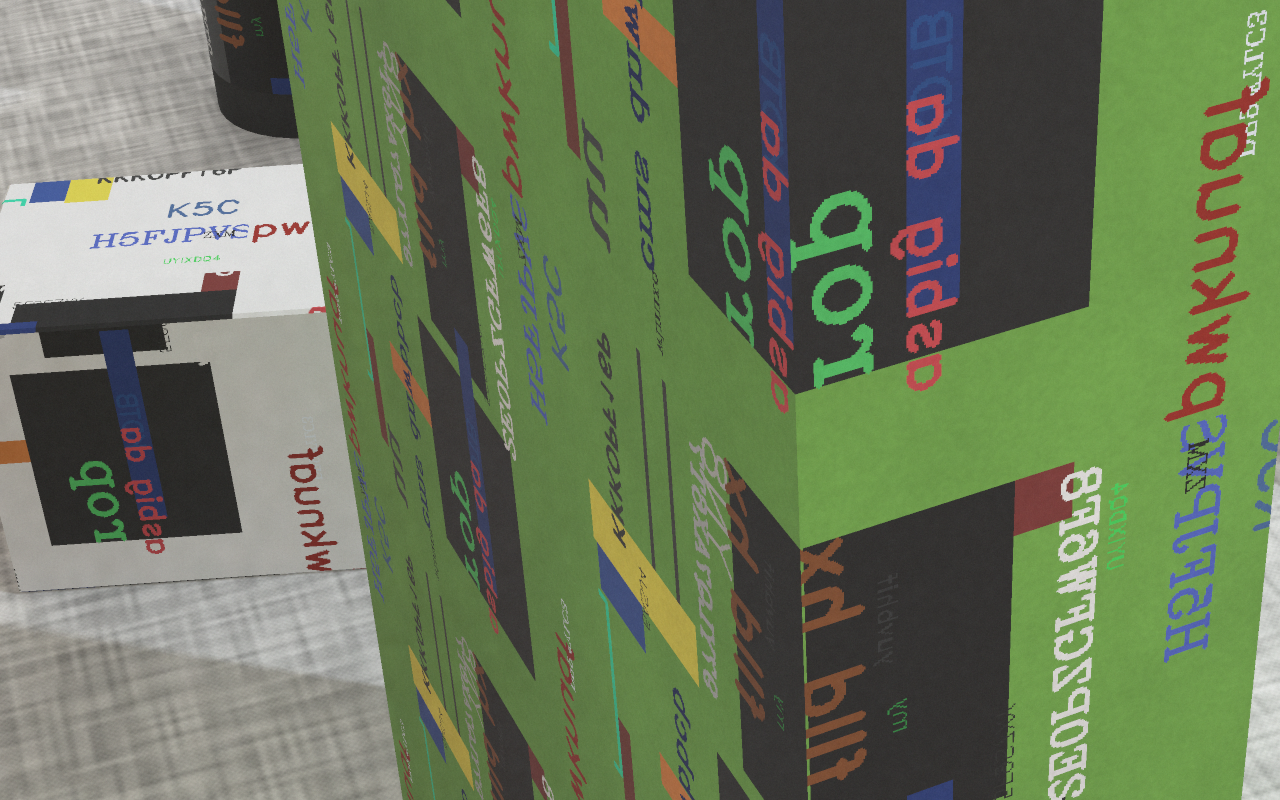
Input: Judging by depth only, is the surface at x=484, y=42 nearer to the viewer than the surface at x=849, y=612?
Output: no
Input: For my depth test, please say which of the surface at x=400, y=394 and the surface at x=752, y=386 is the farther object.
Output: The surface at x=400, y=394 sits farther back.
Input: Estimate the real-world distance between the surface at x=47, y=589 and the surface at x=752, y=386. [millimetres]
Output: It comes to 369 mm.
